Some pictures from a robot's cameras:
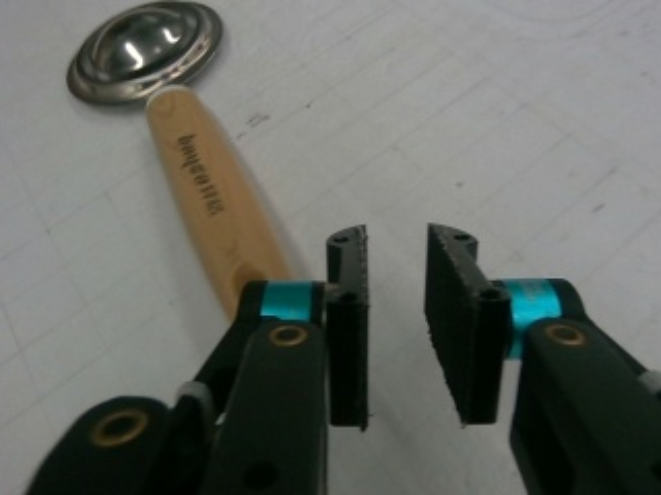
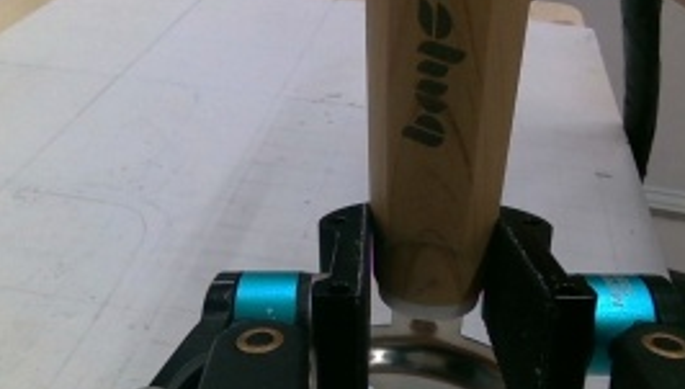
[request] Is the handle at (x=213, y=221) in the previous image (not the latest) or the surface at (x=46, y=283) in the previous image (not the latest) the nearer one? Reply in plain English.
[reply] The handle at (x=213, y=221) in the previous image (not the latest), by the look of it.
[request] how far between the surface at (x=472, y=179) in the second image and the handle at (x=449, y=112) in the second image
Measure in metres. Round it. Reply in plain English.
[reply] approx 0.01 meters
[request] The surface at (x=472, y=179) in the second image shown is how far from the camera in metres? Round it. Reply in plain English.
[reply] Somewhere near 0.08 meters.
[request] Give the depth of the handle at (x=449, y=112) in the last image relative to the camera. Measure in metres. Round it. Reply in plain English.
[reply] Depth: 0.08 meters.
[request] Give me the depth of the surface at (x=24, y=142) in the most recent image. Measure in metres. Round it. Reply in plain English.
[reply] Depth: 0.37 meters.
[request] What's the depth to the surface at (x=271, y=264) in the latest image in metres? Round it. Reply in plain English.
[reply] 0.29 meters.
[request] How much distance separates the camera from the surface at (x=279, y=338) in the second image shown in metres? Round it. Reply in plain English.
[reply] It's 0.07 meters away.
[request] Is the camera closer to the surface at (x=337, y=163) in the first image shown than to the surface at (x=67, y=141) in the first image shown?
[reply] Yep
